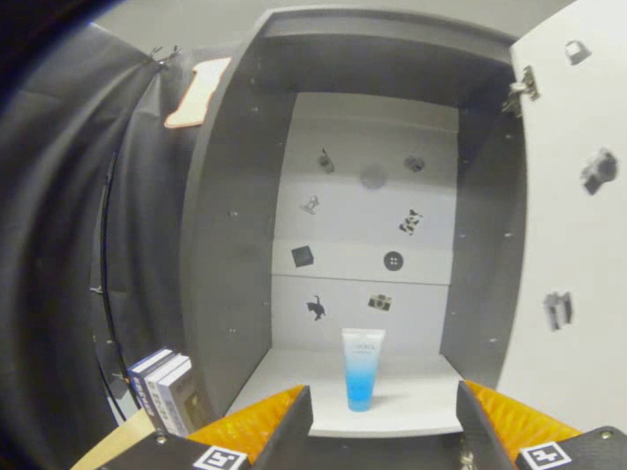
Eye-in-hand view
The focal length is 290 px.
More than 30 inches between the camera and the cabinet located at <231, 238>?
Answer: No
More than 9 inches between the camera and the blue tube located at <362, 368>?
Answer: Yes
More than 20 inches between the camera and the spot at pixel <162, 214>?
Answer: Yes
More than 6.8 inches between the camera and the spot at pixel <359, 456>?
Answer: Yes
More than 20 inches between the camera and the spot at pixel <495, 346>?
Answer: No
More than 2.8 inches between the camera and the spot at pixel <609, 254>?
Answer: Yes
